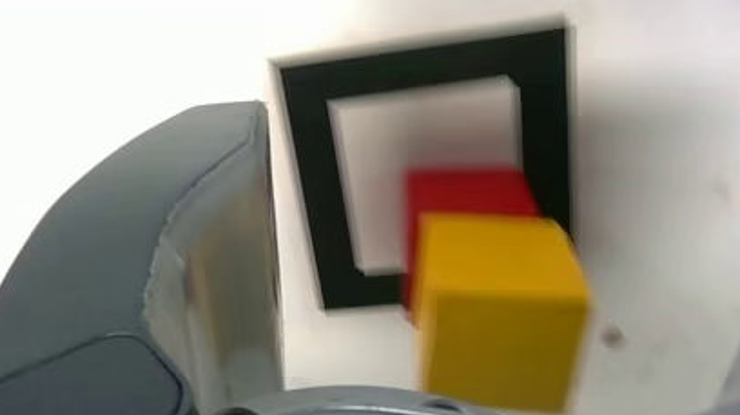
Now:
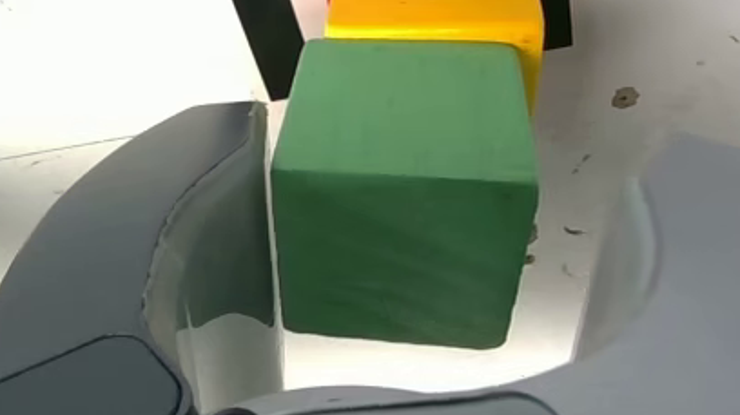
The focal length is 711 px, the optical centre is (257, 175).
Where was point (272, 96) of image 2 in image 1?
[328, 307]
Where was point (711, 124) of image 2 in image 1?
[681, 369]
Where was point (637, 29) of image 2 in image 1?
[624, 290]
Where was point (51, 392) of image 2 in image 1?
on the gripper
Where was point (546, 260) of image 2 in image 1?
out of view
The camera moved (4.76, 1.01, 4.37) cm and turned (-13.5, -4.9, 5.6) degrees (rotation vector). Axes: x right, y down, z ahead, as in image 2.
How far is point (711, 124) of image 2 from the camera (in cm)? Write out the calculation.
Match in image 1: (681, 369)
Lens distortion: small
Without the rotation = (681, 369) rotated by (13.5, 4.9, -5.6) degrees = (763, 157)
Parallax in x = 763 - 711 = 52 px
Pixels from centre = 763 - 257 = 506 px
Depth = (focal length · move right - pixels from centre · move ahead) / parallax = (711 · 4.76 - 506 · 4.37) / 52 = (3384.36 - 2211.22) / 52 = 1173.14 / 52 = 22.6 cm
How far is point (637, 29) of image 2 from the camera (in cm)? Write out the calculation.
Match in image 1: (624, 290)
Lens distortion: small
Without the rotation = (624, 290) rotated by (13.5, 4.9, -5.6) degrees = (705, 82)
Parallax in x = 705 - 637 = 68 px
Pixels from centre = 705 - 257 = 448 px
Depth = (focal length · move right - pixels from centre · move ahead) / parallax = (711 · 4.76 - 448 · 4.37) / 68 = (3384.36 - 1957.76) / 68 = 1426.6 / 68 = 21.0 cm
